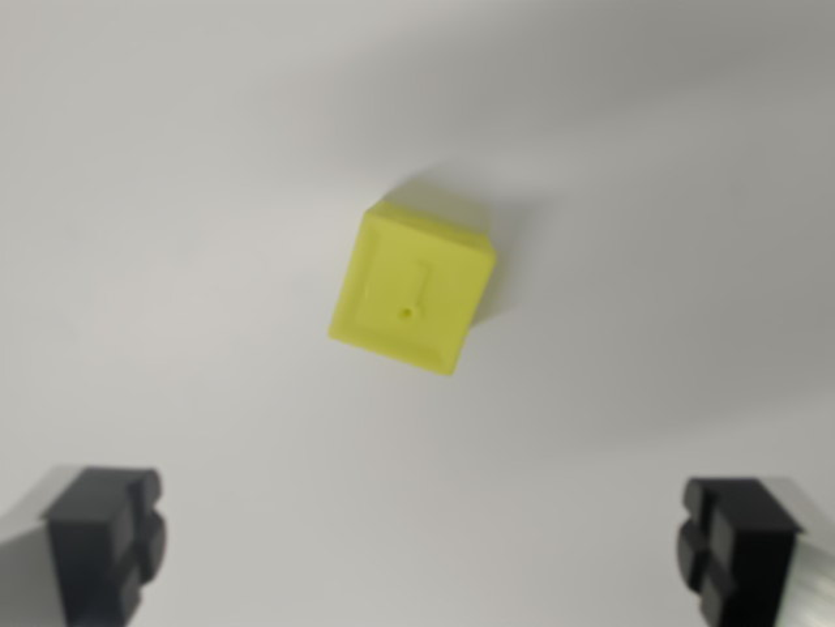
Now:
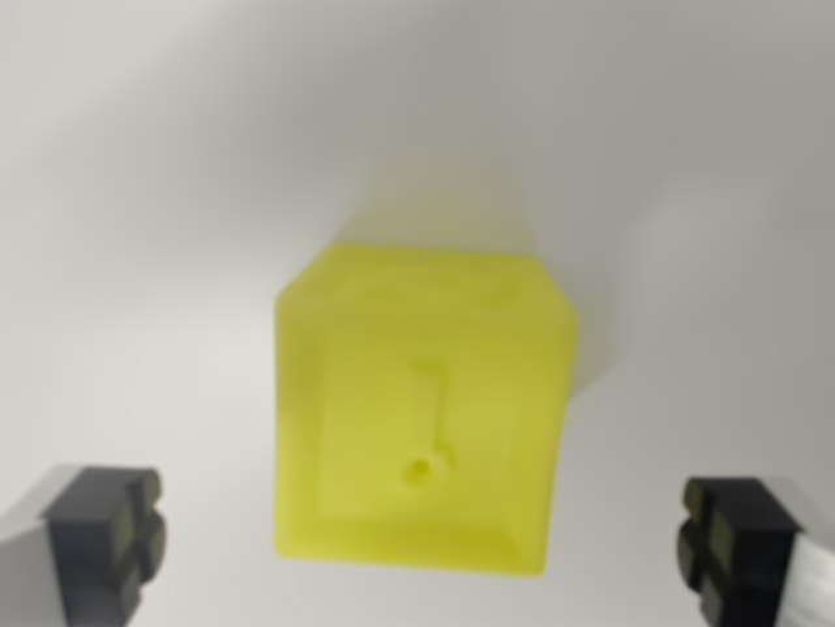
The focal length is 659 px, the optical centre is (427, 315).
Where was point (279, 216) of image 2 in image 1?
[357, 180]
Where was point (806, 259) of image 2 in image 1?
[625, 273]
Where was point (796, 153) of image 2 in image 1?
[630, 216]
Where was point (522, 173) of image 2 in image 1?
[490, 190]
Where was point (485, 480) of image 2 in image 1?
[436, 325]
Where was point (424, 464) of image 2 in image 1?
[409, 311]
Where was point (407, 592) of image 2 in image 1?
[368, 414]
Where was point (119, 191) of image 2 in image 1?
[276, 144]
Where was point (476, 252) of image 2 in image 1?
[456, 226]
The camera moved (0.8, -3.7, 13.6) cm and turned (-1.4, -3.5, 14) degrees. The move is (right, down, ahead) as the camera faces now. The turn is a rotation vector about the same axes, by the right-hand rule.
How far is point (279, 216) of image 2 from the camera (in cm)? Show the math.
Match in image 1: (357, 180)
Lens distortion: small
Corrected for the turn = (357, 180) rotated by (1.4, 3.5, -14) degrees = (364, 180)
Parallax in x = 364 − 279 = 85 px
Pixels from centre = 364 − 427 = -63 px
Depth = (focal length × move right − pixels from centre × move ahead) ÷ parallax = (659 × 0.8 − (-63) × 13.6) ÷ 85 = (527.2 − (-856.8)) ÷ 85 = 1384 ÷ 85 = 16.3 cm
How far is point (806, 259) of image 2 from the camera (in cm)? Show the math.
Match in image 1: (625, 273)
Lens distortion: small
Corrected for the turn = (625, 273) rotated by (1.4, 3.5, -14) degrees = (651, 203)
Parallax in x = 651 − 806 = -155 px
Pixels from centre = 651 − 427 = 224 px
Depth = (focal length × move right − pixels from centre × move ahead) ÷ parallax = (659 × 0.8 − 224 × 13.6) ÷ (-155) = (527.2 − 3046.4) ÷ (-155) = -2519.2 ÷ (-155) = 16.3 cm
